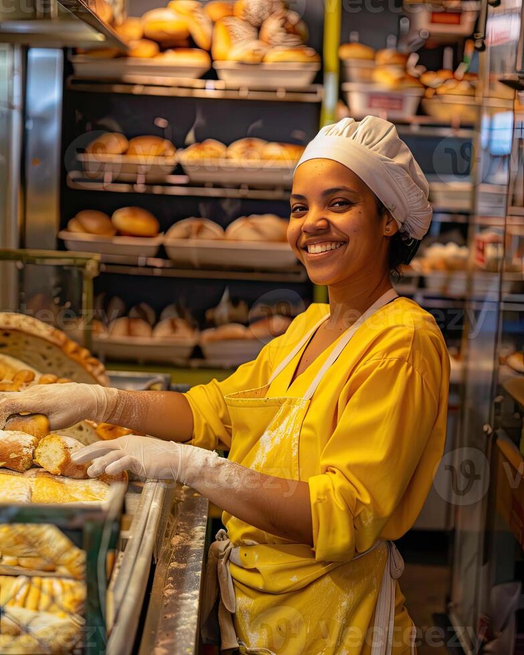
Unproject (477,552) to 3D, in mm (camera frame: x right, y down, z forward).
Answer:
(779, 813, 2703)

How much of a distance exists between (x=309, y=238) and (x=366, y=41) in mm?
2709

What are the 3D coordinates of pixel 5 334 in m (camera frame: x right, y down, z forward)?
(-0.62, 0.02, 1.80)

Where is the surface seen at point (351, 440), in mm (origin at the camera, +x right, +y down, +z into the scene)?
(147, 187, 1231)

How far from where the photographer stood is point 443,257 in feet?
12.3

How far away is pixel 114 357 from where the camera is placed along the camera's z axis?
368cm

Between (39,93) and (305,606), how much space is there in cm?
281

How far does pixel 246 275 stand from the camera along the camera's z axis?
366 cm

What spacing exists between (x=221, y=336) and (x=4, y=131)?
136 cm

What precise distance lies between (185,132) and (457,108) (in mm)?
1350

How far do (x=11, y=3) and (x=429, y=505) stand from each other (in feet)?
9.47

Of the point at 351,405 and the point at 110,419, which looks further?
the point at 110,419

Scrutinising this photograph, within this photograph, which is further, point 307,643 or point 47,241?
point 47,241

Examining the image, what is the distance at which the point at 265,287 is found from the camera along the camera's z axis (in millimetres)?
3811

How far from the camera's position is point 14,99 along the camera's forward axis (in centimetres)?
331

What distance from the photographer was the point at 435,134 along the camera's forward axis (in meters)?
3.57

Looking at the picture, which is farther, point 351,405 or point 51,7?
point 51,7

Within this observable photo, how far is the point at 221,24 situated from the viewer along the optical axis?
3.52 m

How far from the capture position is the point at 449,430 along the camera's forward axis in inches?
145

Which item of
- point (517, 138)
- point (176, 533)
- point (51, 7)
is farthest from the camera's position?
point (517, 138)

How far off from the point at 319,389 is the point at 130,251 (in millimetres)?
2390

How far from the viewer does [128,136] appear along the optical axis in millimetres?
3795

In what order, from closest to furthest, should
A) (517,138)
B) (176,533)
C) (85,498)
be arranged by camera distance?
(85,498)
(176,533)
(517,138)
